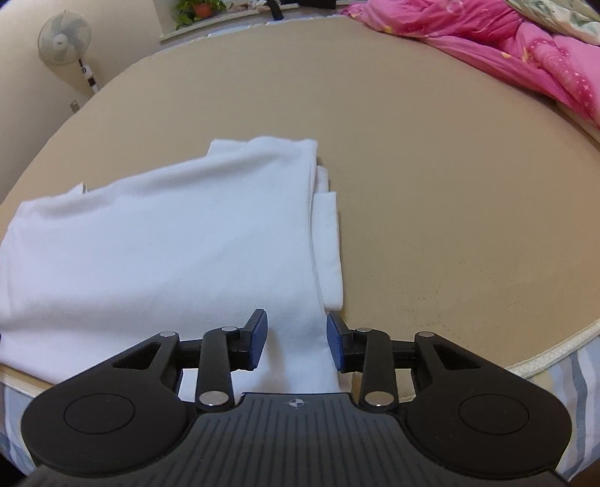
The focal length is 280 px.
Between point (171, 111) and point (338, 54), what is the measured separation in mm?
433

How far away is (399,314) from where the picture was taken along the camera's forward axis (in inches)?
7.50

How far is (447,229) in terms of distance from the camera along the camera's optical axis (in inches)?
9.09

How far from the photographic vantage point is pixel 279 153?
0.776ft

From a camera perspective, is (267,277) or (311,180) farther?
(311,180)

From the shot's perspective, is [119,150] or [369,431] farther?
[119,150]

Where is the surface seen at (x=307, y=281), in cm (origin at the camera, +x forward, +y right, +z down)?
(16.7, 0.5, 1.8)

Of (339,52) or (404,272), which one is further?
(339,52)

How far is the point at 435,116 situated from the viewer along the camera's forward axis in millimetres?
356

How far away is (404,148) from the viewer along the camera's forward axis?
309 mm

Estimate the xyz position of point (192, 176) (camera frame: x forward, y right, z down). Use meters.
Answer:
(0.236, -0.097, -0.068)

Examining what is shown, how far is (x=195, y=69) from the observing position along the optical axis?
651mm

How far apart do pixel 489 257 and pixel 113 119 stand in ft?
2.61

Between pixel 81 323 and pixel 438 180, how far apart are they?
14.67 inches

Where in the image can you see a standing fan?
[64, 38]

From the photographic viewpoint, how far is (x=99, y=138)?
48.1 cm

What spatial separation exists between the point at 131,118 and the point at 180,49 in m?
0.80

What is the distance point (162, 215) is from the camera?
225 millimetres
